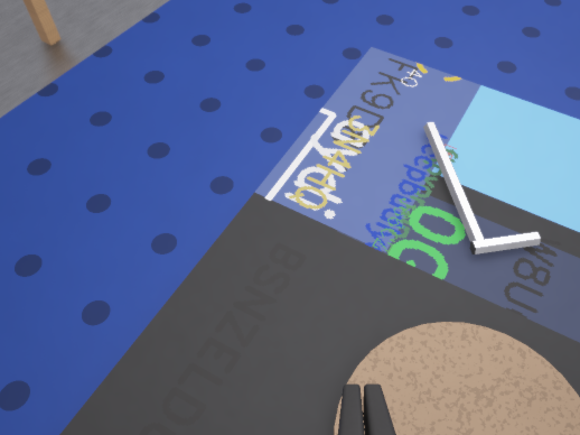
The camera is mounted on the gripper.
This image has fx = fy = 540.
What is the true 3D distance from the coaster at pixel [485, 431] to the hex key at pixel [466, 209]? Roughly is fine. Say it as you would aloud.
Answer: eleven centimetres
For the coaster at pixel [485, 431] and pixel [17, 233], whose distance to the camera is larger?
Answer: pixel [17, 233]
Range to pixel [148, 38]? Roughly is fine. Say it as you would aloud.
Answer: thirty-seven centimetres
